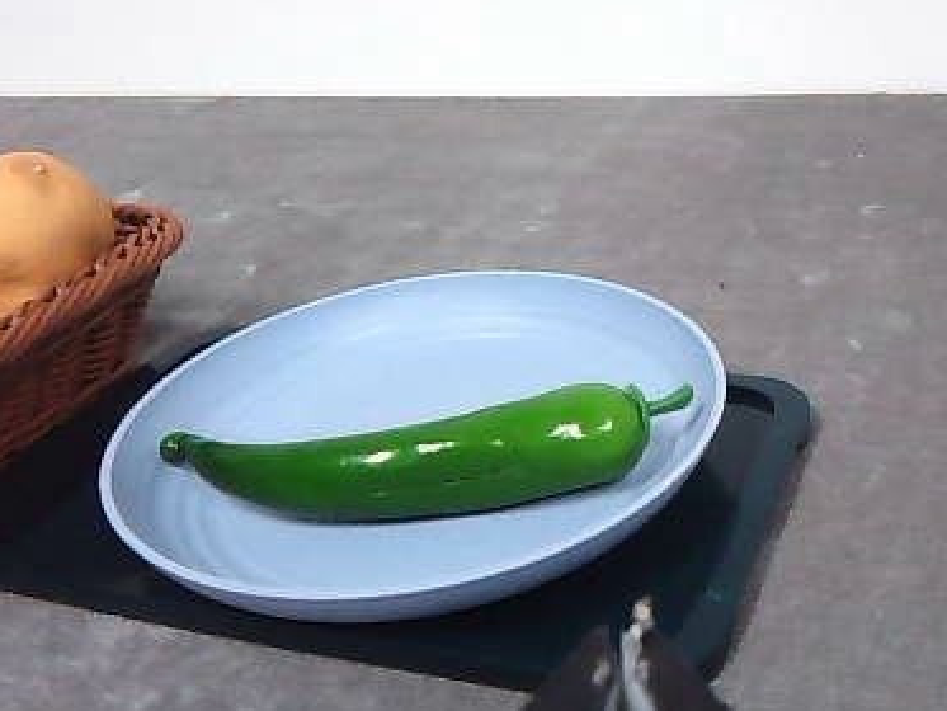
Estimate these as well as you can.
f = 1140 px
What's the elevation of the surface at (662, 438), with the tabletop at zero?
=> Its height is 0.7 in.
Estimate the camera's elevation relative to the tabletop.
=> It's 8.5 in up.
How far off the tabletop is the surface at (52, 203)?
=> It's 3.3 in up.
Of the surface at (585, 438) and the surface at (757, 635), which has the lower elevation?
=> The surface at (757, 635) is lower.
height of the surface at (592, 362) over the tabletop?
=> It's 0.6 in up.
